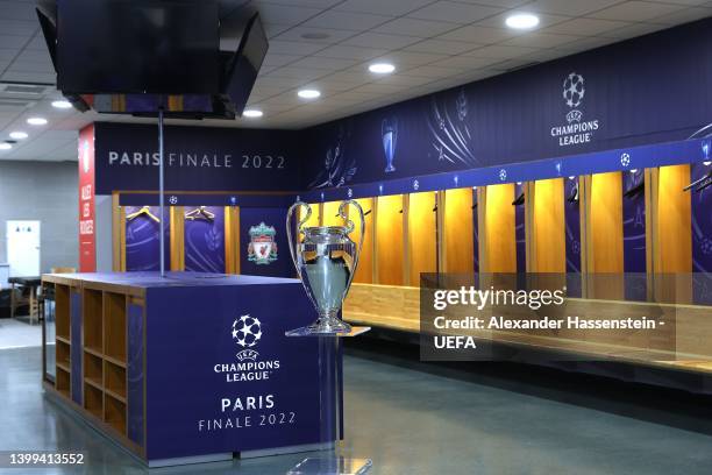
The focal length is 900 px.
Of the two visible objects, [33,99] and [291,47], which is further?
[33,99]

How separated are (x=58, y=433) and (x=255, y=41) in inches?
130

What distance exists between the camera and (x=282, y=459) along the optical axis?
562 centimetres

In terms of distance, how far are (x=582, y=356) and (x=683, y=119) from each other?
2086 mm

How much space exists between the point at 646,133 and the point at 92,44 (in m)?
4.53

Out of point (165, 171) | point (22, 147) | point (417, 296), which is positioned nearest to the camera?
point (417, 296)

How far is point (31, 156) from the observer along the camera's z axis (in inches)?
695

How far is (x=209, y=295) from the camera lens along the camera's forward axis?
5.54m

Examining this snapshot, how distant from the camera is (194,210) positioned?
42.7 ft

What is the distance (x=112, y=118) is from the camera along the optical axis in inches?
467

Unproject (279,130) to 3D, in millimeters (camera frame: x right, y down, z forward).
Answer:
(-1132, -1582, 13430)

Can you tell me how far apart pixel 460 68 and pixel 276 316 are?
4277mm

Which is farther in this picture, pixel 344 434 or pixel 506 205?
pixel 506 205

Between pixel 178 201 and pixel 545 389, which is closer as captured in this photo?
pixel 545 389

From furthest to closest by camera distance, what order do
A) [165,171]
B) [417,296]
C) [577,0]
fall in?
[165,171] > [417,296] > [577,0]

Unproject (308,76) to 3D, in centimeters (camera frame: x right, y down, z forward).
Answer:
(-49, -167, 935)

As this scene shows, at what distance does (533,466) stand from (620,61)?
13.3ft

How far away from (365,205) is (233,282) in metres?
5.78

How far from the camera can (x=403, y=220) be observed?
10.7m

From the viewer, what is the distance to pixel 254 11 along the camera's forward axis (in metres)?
6.84

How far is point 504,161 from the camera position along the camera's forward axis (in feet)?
30.6

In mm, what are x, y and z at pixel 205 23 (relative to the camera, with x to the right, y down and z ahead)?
(-1084, -1536, 6504)

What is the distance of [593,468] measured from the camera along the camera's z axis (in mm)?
5355
